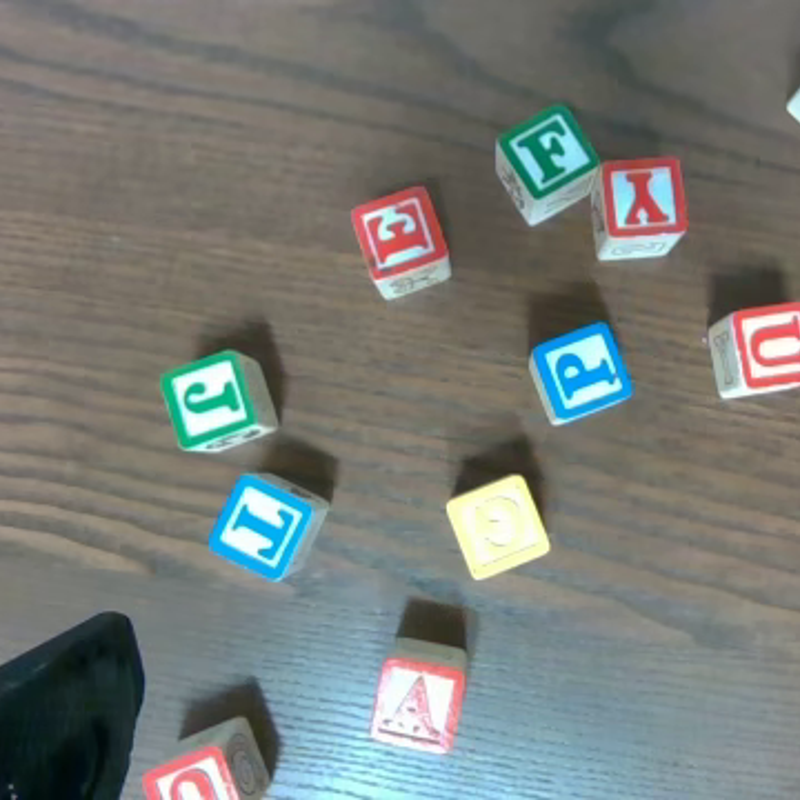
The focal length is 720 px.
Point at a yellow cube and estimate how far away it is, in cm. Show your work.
Location: (492, 512)
Opposite edges: (482, 486), (513, 565)
Size in pixels = √((513 - 482)² + (565 - 486)²) = 85 px
Physical size ≈ 3.0 cm
Depth = focal length × physical size / size in pixels = 720 × 3.0 / 85 = 25.4 cm
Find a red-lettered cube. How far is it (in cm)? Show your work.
Location: (394, 221)
Opposite edges: (366, 255), (439, 231)
Size in pixels = √((439 - 366)² + (255 - 231)²) = 77 px
Physical size ≈ 2.9 cm
Depth = focal length × physical size / size in pixels = 720 × 2.9 / 77 = 27.1 cm
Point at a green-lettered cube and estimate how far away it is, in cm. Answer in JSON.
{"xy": [216, 387], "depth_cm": 26.6}
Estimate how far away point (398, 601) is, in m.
0.289
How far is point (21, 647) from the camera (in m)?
0.288
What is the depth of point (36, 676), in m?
0.077
